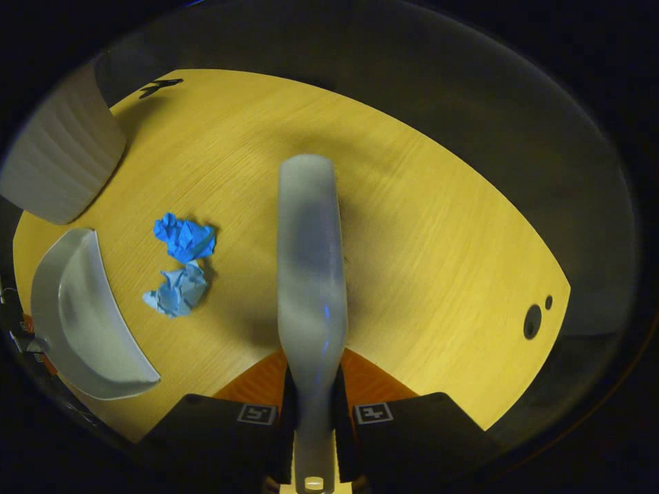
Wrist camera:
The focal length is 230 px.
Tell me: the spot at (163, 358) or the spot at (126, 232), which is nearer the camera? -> The spot at (163, 358).
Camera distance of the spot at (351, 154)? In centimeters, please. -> Approximately 26.6 cm.
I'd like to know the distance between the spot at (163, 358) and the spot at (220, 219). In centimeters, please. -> Approximately 19.6 cm.
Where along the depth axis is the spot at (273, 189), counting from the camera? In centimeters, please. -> Approximately 23.5 cm.
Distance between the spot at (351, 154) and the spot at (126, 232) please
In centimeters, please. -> Approximately 32.4 cm.
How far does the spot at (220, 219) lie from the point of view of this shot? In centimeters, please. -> Approximately 21.5 cm.
